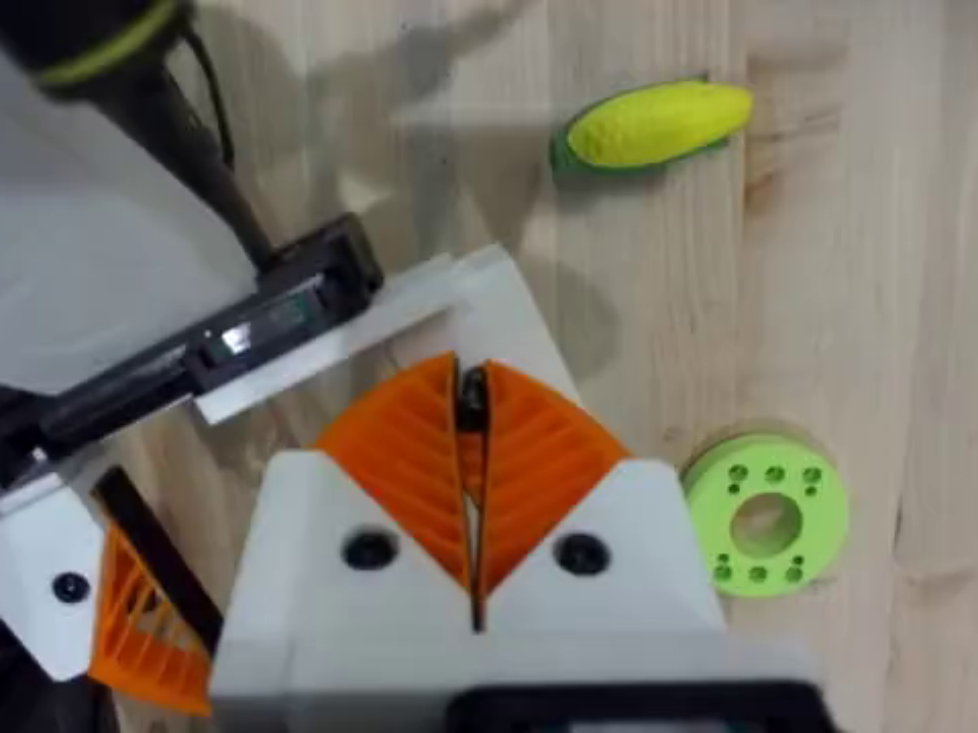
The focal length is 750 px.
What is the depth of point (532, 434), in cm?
16.4
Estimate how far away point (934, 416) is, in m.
0.40
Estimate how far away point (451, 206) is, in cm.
36.5
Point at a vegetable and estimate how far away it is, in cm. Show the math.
Pixel: (655, 123)
Edge pixels: (550, 141), (750, 113)
Size in pixels = √((750 - 550)² + (141 - 113)²) = 202 px
Real size ≈ 9.1 cm
Distance from the camera = focal length × real size / size in pixels = 750 × 9.1 / 202 = 33.8 cm
